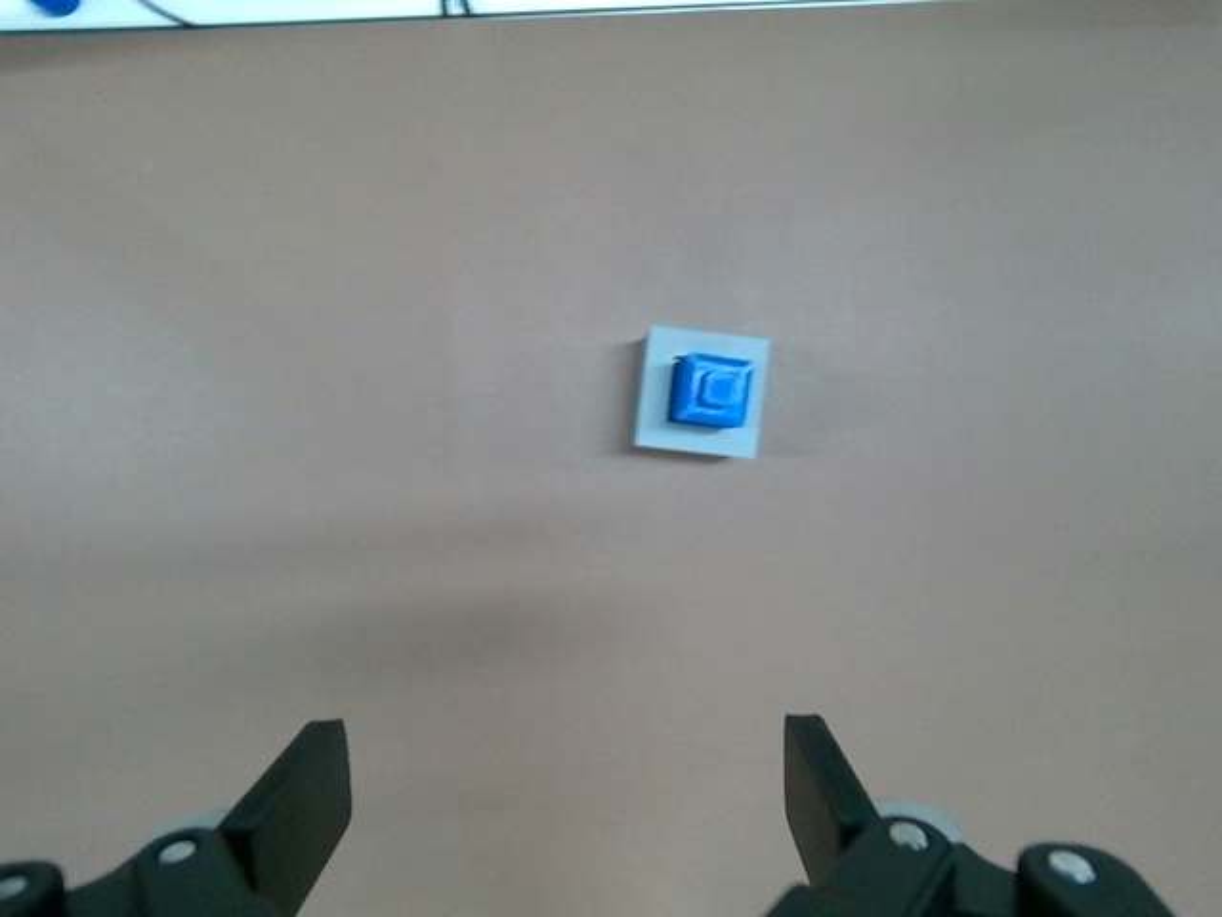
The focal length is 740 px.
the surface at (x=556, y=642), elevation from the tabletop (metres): 0.000
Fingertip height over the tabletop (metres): 0.474
